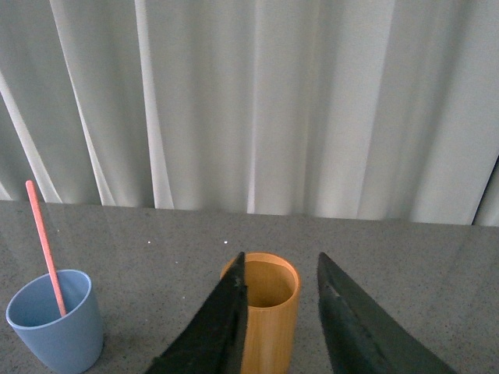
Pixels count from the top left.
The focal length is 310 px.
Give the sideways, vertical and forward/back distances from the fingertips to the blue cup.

195 mm left, 222 mm down, 117 mm forward

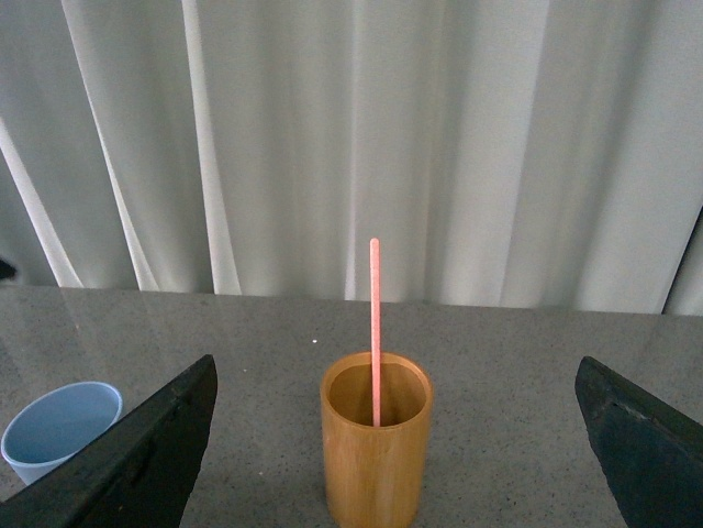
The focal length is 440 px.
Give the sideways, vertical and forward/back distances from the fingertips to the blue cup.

240 mm left, 213 mm down, 170 mm forward

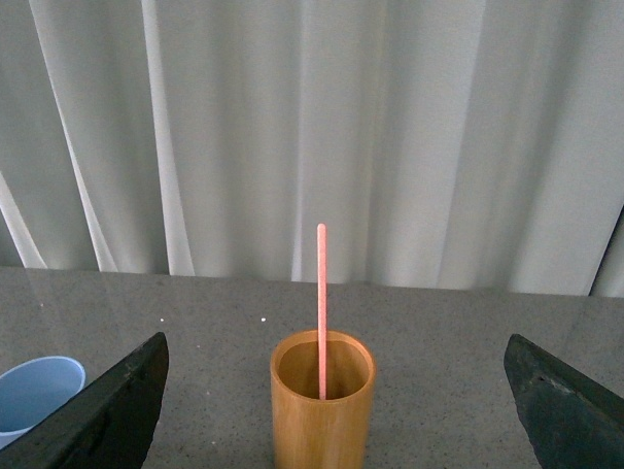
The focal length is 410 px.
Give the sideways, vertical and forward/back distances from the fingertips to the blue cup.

233 mm left, 211 mm down, 174 mm forward

